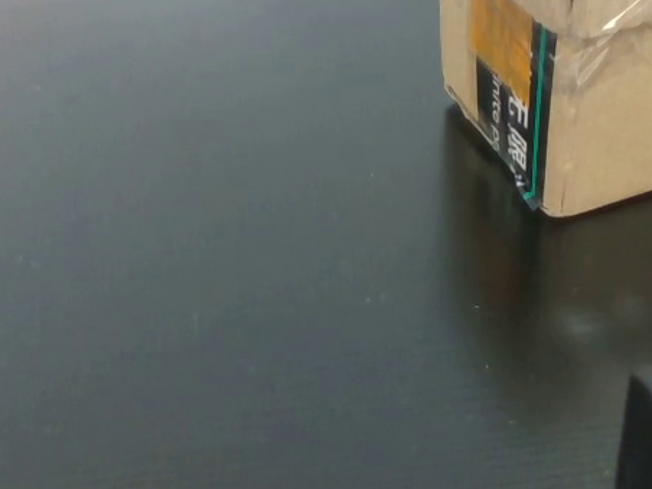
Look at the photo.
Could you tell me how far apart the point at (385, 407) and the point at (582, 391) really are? ~6.2cm
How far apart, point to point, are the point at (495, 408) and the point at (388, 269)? ~7.4cm
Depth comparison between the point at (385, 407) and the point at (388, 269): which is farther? the point at (388, 269)
